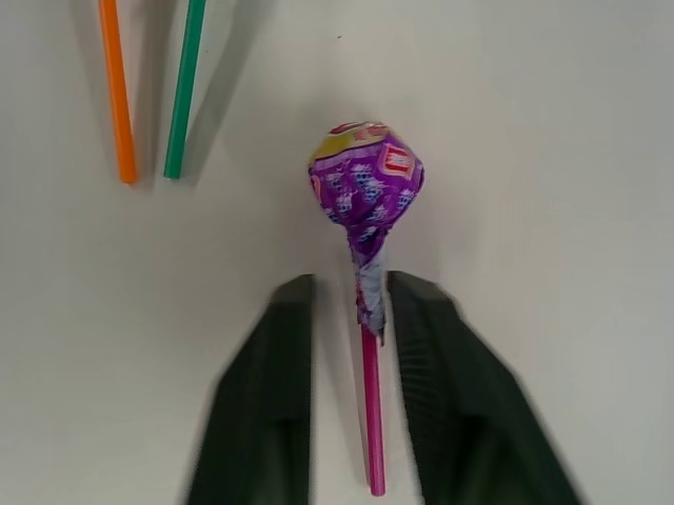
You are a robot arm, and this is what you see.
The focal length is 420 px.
Operator: Give me the direct distance from the purple-wrapped lollipop at pixel (367,189) to the spot at pixel (388,299).
Robot: I'd say 2.9 centimetres.
Operator: What's the camera's distance to the spot at pixel (212,44)?
Robot: The spot at pixel (212,44) sits about 9.7 centimetres away.
Operator: i need the depth for the spot at pixel (259,175)
Robot: 10.1 centimetres or so.
Operator: Report the depth value at the purple-wrapped lollipop at pixel (367,189).
Robot: 8.2 centimetres or so.
Operator: I want to know how far the spot at pixel (322,173) is from the camera.
Robot: Looks like 8.4 centimetres.
Operator: For this photo, is the spot at pixel (423,480) or the spot at pixel (94,159) closer to the camera?
Robot: The spot at pixel (423,480) is closer to the camera.
Operator: is the spot at pixel (388,299) closer than 4 centimetres to the camera
Reply YES or NO.
Robot: NO
Operator: I need to know: is the spot at pixel (151,199) over 5 centimetres from the camera? Reply YES or NO.
Robot: YES
